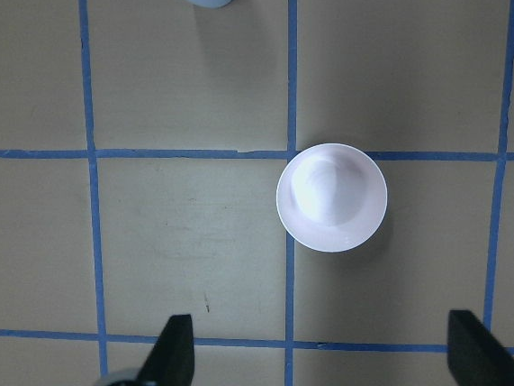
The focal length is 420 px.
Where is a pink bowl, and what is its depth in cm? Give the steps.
Position in the image: (332, 197)
Opposite edges: (276, 197), (387, 197)
Size in the image = 387 - 276 = 111 px
Physical size: about 12.2 cm
Depth = focal length * physical size / size in the image = 420 * 12.2 / 111 = 46.2 cm
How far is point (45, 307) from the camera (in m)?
0.53
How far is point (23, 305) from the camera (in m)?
0.53
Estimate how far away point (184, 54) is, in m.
0.48
